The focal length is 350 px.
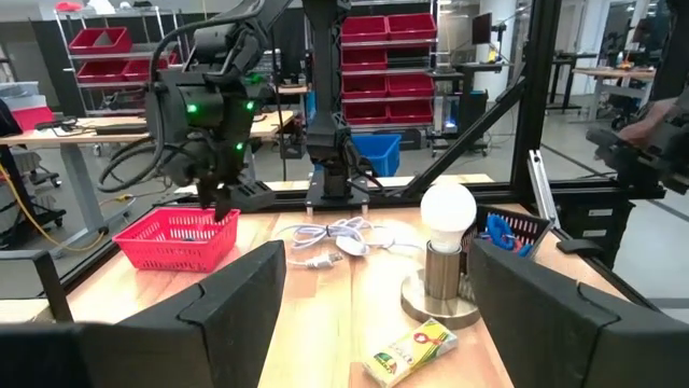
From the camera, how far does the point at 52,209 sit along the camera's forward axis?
263.9cm

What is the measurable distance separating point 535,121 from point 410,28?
410.9 centimetres

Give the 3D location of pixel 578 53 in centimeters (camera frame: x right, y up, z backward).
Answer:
(316.9, 196.8, -472.3)

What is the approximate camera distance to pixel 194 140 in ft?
1.360

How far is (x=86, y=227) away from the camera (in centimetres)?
258.8

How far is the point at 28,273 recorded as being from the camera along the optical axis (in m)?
2.022

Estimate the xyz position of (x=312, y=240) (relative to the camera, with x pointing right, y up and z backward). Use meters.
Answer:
(-0.056, -0.070, -0.561)

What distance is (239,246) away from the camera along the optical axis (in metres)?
0.581

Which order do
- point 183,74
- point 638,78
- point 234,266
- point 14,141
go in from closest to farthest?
point 234,266
point 183,74
point 14,141
point 638,78

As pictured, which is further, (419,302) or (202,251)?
(202,251)

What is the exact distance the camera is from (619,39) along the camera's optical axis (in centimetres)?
454.8

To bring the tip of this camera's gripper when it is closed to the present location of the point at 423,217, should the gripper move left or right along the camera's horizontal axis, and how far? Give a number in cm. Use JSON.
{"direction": "right", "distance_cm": 7.4}

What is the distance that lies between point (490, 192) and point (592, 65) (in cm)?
541.0

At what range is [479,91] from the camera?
3.747 m

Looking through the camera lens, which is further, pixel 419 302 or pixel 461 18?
pixel 461 18

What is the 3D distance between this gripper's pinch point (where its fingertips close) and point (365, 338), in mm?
300

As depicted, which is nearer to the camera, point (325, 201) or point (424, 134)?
point (325, 201)

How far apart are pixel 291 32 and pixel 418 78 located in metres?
1.736

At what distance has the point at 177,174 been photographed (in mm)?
409

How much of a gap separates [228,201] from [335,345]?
221 mm

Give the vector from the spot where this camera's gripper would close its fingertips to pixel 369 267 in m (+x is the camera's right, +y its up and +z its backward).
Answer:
(0.022, -0.083, -0.394)

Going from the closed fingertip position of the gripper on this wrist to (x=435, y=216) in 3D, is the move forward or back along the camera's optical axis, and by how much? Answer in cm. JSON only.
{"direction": "forward", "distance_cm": 25.8}

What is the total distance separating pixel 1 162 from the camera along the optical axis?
217.6cm

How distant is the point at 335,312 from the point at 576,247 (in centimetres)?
37.2

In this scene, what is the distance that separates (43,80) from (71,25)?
74.8 centimetres

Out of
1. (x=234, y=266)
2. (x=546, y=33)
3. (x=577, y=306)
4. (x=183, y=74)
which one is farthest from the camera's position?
(x=546, y=33)

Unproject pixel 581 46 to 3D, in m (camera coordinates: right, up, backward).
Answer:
(3.189, 2.041, -4.686)
